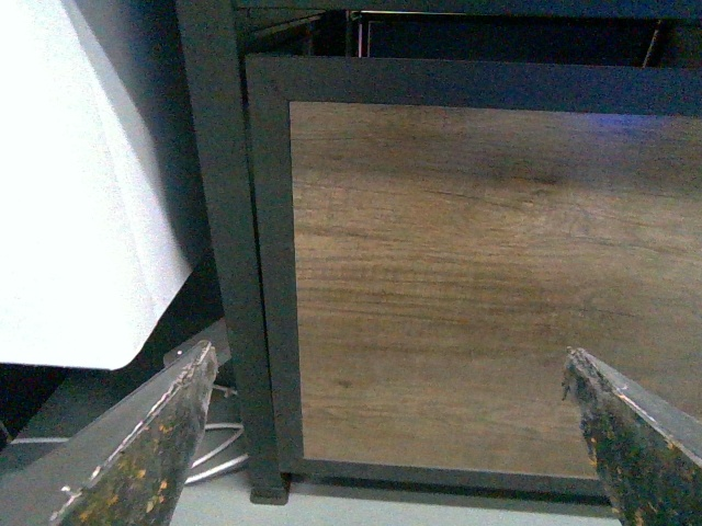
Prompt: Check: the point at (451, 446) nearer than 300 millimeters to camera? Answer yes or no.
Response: No.

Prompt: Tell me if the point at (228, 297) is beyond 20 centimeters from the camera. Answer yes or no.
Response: Yes.

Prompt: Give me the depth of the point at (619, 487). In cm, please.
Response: 8.3 centimeters or so.

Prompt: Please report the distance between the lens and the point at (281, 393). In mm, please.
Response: Around 439 millimeters.

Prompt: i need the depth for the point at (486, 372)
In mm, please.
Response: I'd say 407 millimeters.

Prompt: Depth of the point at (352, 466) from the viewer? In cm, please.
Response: About 50.3 centimeters.

